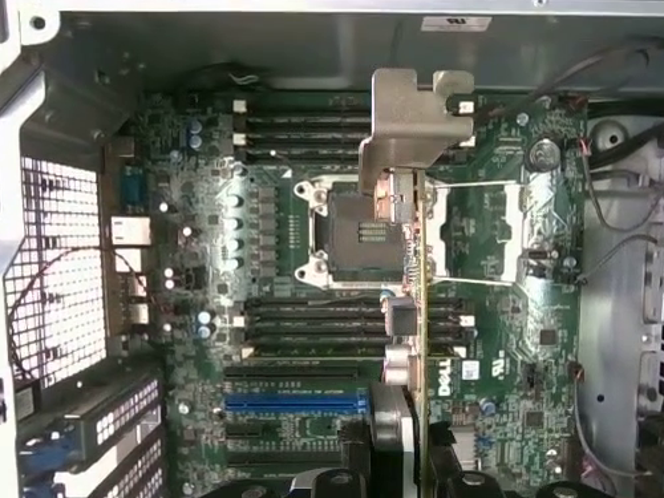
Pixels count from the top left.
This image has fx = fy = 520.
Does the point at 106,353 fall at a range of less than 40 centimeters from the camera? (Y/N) Y
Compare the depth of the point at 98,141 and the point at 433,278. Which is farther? The point at 433,278 is further away.
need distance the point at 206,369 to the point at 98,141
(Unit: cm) They're about 16.0 centimeters apart.
